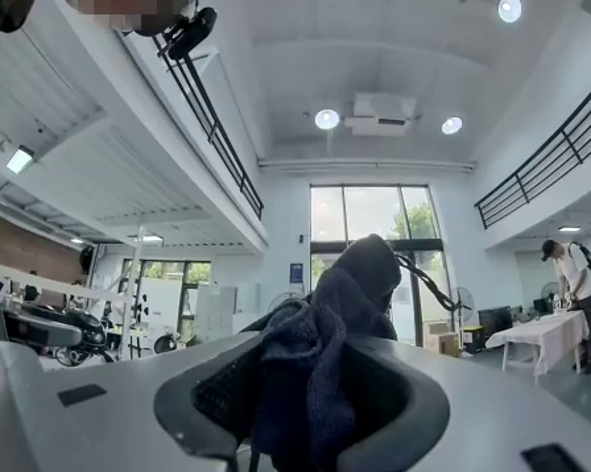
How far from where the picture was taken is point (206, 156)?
193.3cm

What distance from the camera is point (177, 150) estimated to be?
1.595 m

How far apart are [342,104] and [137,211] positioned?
501.5 cm

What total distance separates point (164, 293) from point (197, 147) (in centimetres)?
462.6

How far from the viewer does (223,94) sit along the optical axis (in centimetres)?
297.4

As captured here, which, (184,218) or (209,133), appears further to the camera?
(184,218)

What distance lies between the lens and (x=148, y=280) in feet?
16.194

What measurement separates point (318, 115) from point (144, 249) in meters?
5.870

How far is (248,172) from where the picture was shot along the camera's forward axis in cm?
440.1

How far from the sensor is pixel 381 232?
478.8 cm

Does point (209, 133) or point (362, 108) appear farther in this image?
point (362, 108)

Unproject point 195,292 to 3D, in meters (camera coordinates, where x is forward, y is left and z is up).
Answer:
(4.747, 2.573, -1.440)

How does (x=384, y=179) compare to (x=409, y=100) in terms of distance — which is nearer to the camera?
(x=409, y=100)

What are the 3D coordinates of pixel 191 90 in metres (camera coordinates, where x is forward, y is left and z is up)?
(1.918, 1.252, 1.739)

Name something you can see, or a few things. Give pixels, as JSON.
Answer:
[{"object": "dark blue cloth", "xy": [318, 354]}]

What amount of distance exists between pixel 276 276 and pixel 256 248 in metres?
0.830

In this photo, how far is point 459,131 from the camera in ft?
14.520

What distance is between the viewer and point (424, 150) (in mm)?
5051
